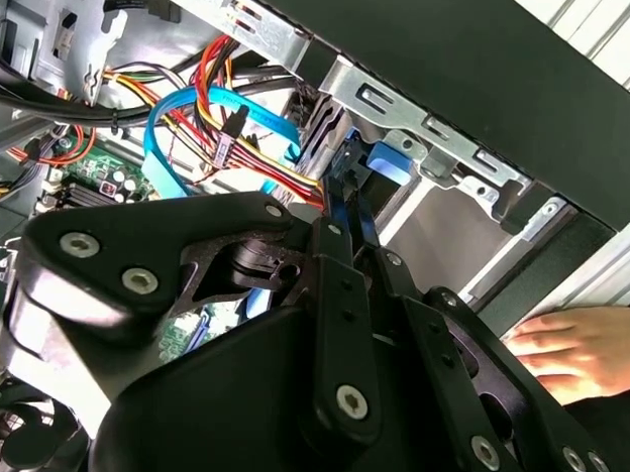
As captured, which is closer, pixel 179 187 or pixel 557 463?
pixel 557 463

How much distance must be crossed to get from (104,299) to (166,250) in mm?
17

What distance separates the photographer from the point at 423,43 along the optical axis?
0.115 meters

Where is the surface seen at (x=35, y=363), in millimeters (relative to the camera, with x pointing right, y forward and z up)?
(-52, 73, -24)

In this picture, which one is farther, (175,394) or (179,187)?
(179,187)

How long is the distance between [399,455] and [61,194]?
31.0cm

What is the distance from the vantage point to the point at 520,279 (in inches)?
6.24

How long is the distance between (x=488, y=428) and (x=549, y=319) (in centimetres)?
37.8

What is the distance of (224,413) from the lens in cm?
6.1

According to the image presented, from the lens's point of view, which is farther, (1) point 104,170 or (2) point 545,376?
(2) point 545,376

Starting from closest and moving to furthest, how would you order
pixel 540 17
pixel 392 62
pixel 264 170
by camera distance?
pixel 392 62, pixel 264 170, pixel 540 17

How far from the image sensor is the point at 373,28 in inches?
4.47

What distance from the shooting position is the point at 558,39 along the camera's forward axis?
115 mm

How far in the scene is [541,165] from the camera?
0.443ft

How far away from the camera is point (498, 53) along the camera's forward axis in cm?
11.7

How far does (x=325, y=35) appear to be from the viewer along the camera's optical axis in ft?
0.376

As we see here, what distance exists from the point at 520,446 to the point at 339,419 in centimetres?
5.2

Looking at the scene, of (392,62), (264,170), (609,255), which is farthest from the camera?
(609,255)

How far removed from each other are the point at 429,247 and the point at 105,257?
210 millimetres

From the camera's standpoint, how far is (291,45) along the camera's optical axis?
0.119 metres

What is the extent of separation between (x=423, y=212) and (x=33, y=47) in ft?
0.921

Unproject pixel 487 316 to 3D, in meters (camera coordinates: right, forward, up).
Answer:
(0.072, 0.168, -0.034)

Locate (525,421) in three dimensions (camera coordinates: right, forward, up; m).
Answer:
(0.047, 0.089, -0.042)
